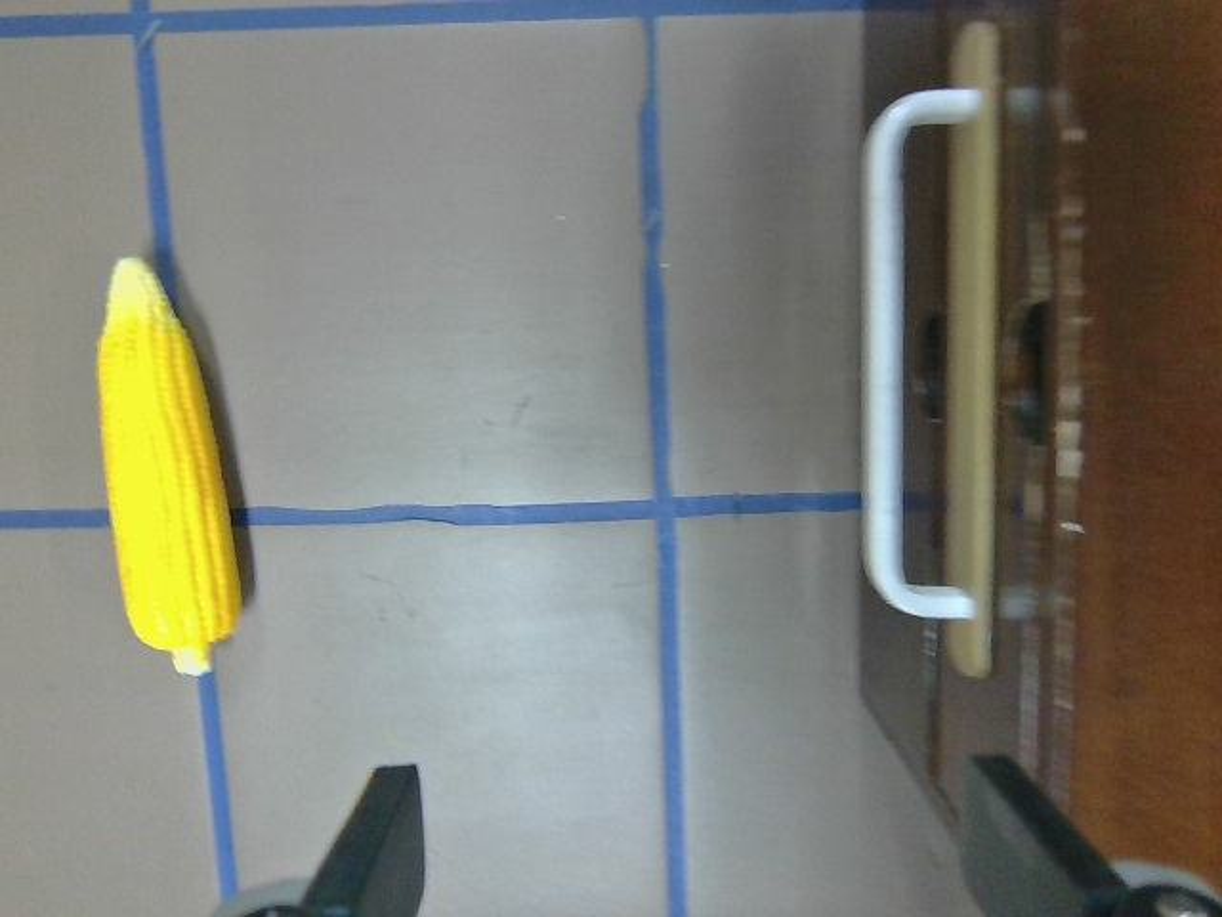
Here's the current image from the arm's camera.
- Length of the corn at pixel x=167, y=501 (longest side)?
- 20.2 cm
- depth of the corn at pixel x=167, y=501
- 41.0 cm
